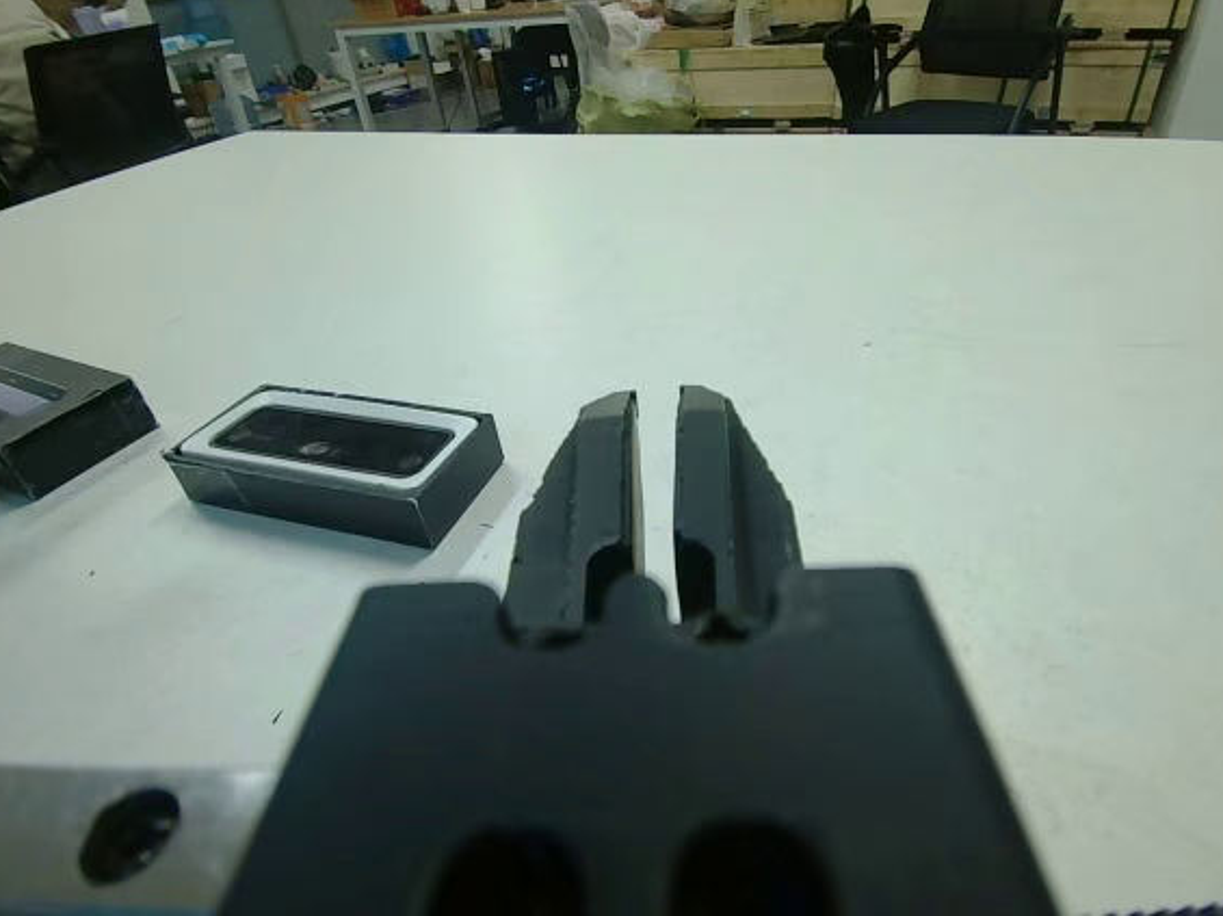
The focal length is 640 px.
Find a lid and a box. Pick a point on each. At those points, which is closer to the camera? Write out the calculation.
Lid: pixel (37, 408), depth ≈ 24.9 cm
Box: pixel (332, 494), depth ≈ 20.7 cm
Compare the depths: 20.7 < 24.9
Closer: box
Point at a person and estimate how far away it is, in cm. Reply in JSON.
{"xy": [5, 29], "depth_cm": 163.7}
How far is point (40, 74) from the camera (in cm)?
154.3
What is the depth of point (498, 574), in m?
0.198
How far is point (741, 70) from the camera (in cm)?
246.5
